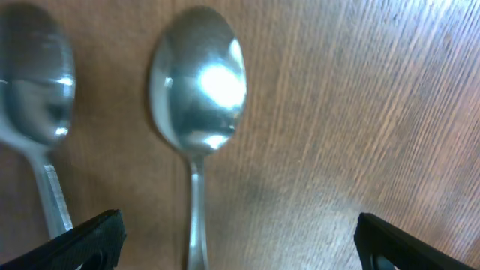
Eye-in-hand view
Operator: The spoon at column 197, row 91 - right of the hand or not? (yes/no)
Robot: no
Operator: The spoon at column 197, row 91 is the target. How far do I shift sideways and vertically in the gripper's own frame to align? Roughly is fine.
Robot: left by 2 cm, up by 4 cm
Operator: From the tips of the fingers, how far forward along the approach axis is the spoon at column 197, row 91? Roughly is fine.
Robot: approx. 4 cm
